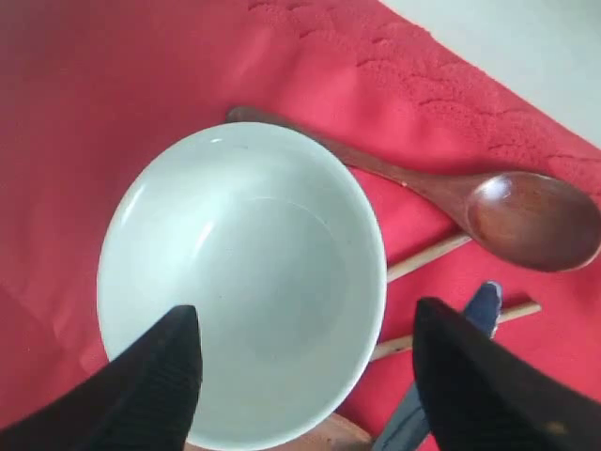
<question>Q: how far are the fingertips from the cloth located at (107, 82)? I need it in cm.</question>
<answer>22.0 centimetres</answer>
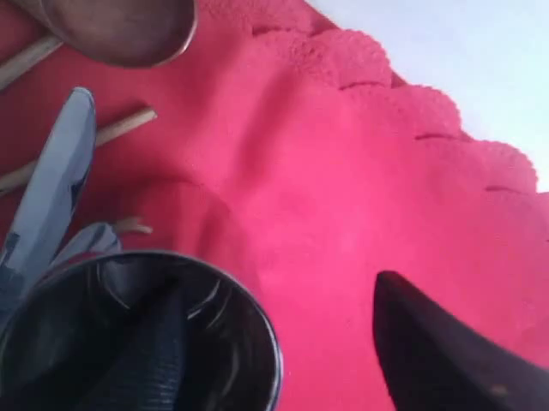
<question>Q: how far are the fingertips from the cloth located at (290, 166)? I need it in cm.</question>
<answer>6.8 centimetres</answer>
